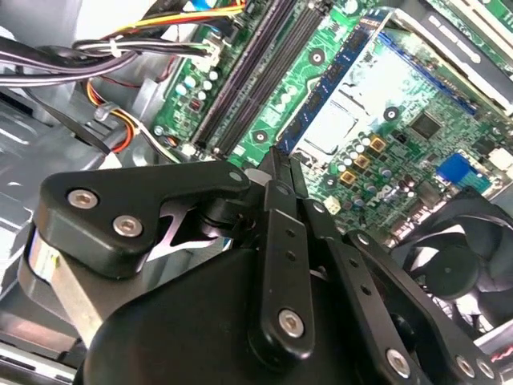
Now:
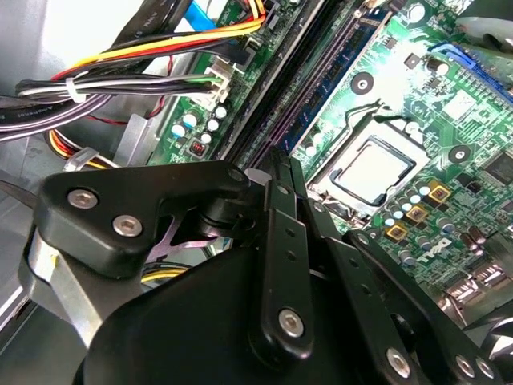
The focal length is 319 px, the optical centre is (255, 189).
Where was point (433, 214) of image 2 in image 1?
[376, 164]
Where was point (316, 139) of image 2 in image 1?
[283, 99]
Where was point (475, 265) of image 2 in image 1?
[411, 208]
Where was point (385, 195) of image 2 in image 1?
[337, 146]
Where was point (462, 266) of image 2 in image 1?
[402, 210]
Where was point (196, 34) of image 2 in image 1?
[198, 12]
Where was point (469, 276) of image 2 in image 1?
[408, 219]
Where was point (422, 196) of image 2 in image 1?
[365, 147]
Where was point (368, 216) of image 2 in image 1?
[326, 164]
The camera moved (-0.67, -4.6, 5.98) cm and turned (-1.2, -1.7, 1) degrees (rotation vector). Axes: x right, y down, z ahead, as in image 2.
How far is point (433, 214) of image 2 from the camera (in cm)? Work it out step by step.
In image 1: (376, 164)
Lens distortion: small
With the camera's turn undone = (376, 164) rotated by (1.2, 1.7, -1) degrees = (387, 155)
Parallax in y = 155 - 214 = -59 px
Pixels from centre = 155 - 189 = -34 px
Depth = (focal length * move down - pixels from centre * move ahead) / parallax = (319 * (-4.6) - (-34) * 5.98) / (-59) = (-1467.4 - (-203.32)) / (-59) = -1264.08 / (-59) = 21.4 cm
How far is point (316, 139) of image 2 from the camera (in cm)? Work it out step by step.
In image 1: (283, 99)
Lens distortion: small
With the camera's turn undone = (283, 99) rotated by (1.2, 1.7, -1) degrees = (291, 91)
Parallax in y = 91 - 139 = -48 px
Pixels from centre = 91 - 189 = -98 px
Depth = (focal length * move down - pixels from centre * move ahead) / parallax = (319 * (-4.6) - (-98) * 5.98) / (-48) = (-1467.4 - (-586.04)) / (-48) = -881.36 / (-48) = 18.4 cm
